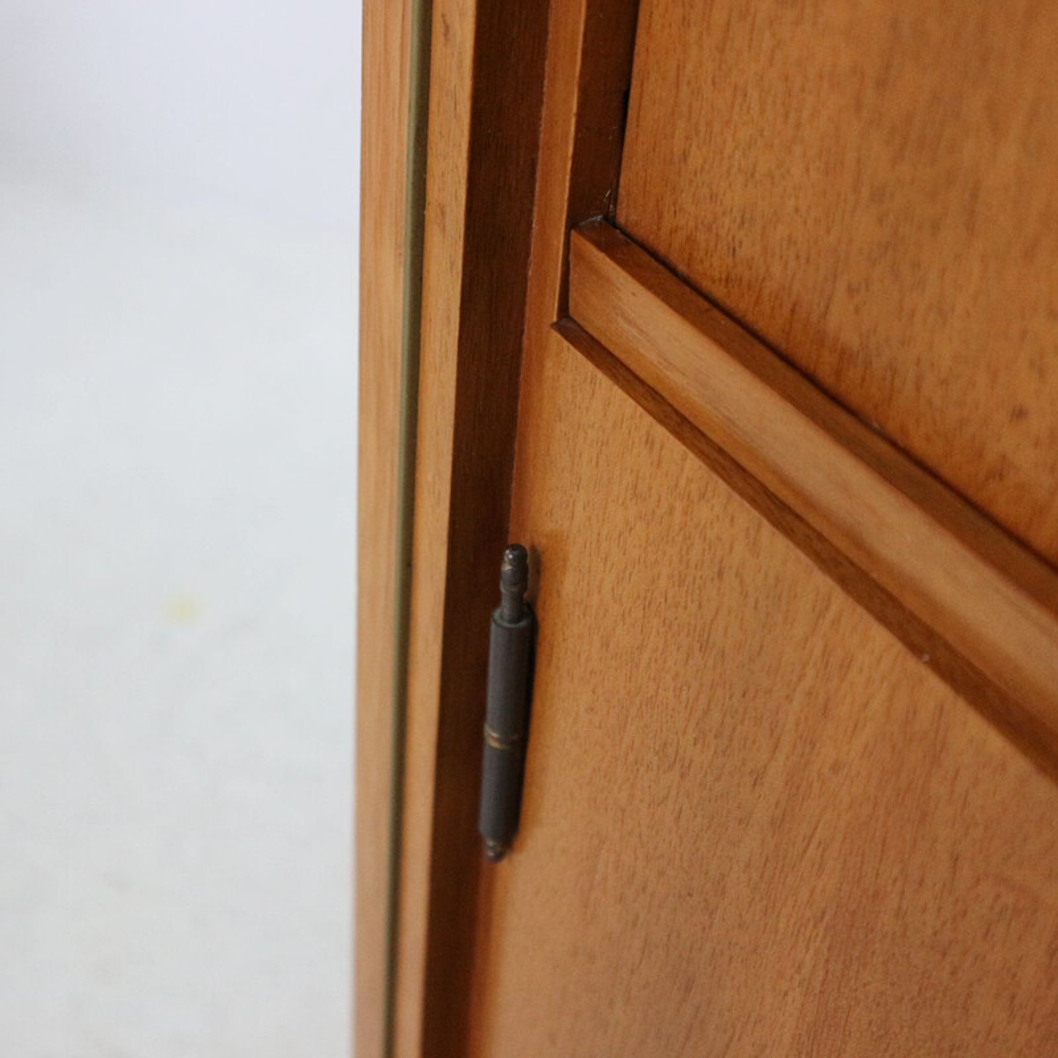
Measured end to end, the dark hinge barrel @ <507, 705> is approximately 7 cm.
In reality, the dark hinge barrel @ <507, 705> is 1 cm wide.
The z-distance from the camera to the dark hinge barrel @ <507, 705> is 47 cm.
